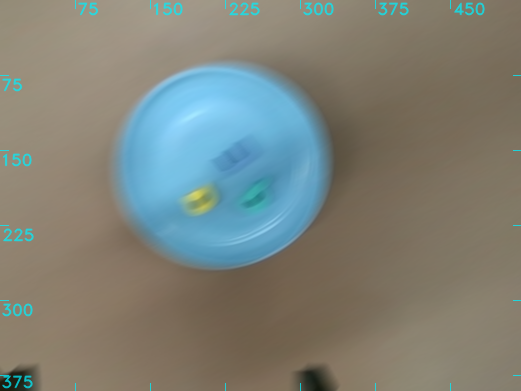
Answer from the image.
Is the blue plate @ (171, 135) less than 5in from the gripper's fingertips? no
